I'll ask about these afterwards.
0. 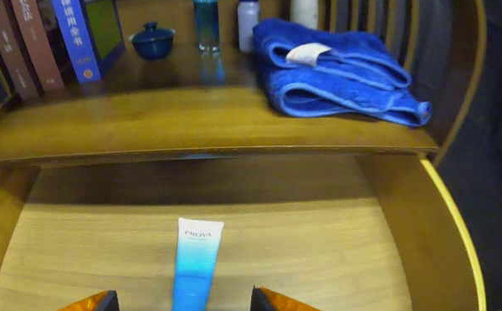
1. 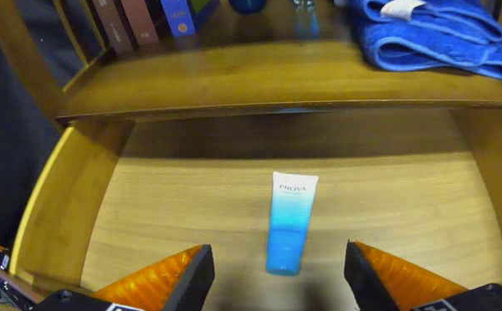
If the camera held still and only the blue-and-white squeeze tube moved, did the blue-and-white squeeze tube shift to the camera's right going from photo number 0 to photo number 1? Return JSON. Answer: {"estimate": "yes"}
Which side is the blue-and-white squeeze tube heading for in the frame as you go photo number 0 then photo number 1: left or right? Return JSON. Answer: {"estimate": "right"}
